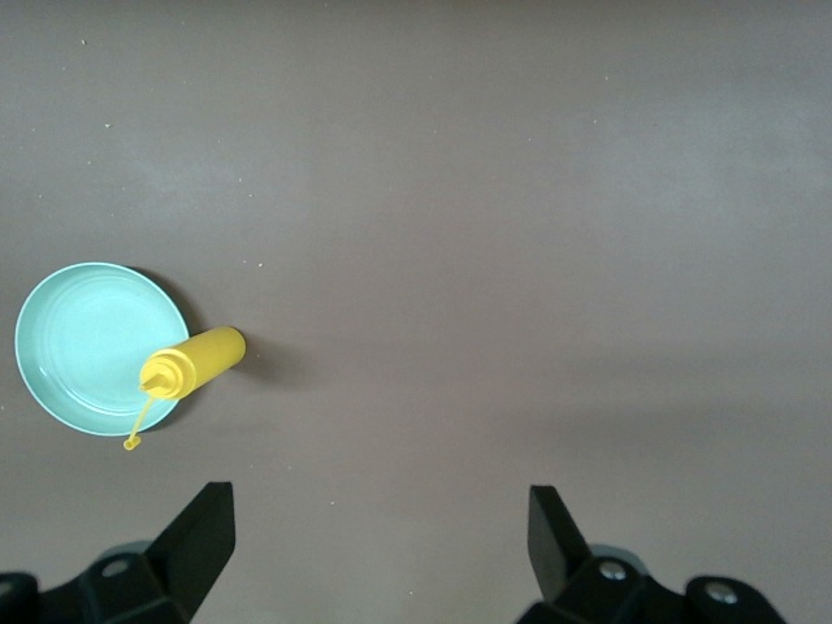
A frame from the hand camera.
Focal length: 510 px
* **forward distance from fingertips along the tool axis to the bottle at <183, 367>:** 27.7 cm
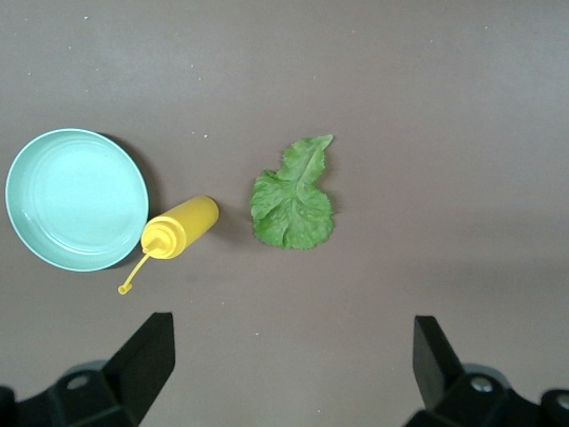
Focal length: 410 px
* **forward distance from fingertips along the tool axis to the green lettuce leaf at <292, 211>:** 39.4 cm
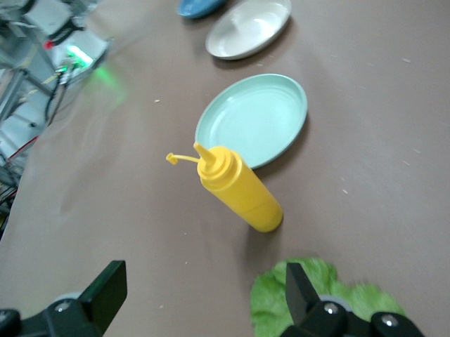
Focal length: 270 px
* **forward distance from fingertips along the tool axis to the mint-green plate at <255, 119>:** 31.9 cm
